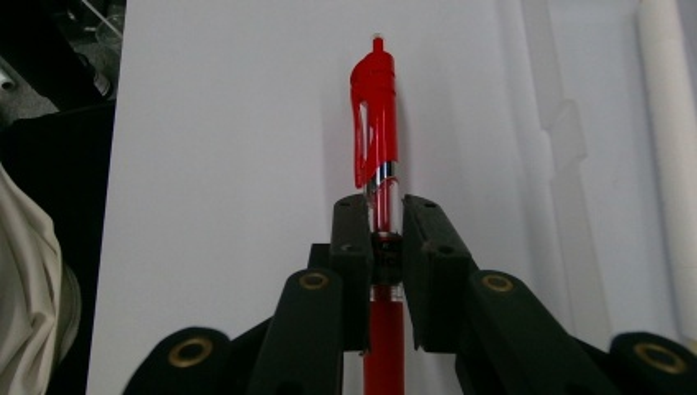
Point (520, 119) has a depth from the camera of 146 mm.
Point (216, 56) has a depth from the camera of 166 mm.
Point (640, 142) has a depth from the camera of 140 mm.
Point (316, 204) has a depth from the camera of 139 mm.
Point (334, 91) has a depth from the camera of 156 mm.
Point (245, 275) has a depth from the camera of 132 mm.
